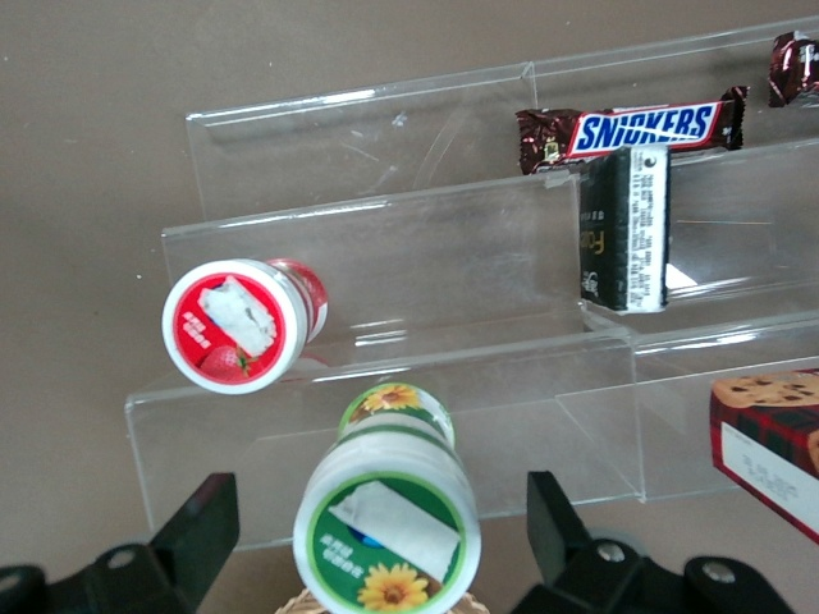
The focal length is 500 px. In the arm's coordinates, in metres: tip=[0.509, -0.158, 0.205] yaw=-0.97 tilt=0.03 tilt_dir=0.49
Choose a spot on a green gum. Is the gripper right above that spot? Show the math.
Green gum: pixel (387, 513)
Where the gripper would land: (384, 477)
Error right in the image ≈ 0.001 m
Error up in the image ≈ -0.002 m
Image right, in the arm's axes = (cos(yaw), sin(yaw)) = (cos(-0.97), sin(-0.97)) = (0.565, -0.825)
Image up, in the arm's axes = (-sin(yaw), cos(yaw)) = (0.825, 0.565)
Move = error right · image right + error up · image up = 0.001 · (0.565, -0.825) + (-0.002) · (0.825, 0.565) = (-0.001, -0.002) m
Goal = tip + move = (0.509, -0.158) + (-0.001, -0.002) = (0.508, -0.160) m
Length of the move = √((-0.001)² + (-0.002)²) = 0.002 m
Lined up (within 0.02 m)? 0.002 < 0.02, so yes
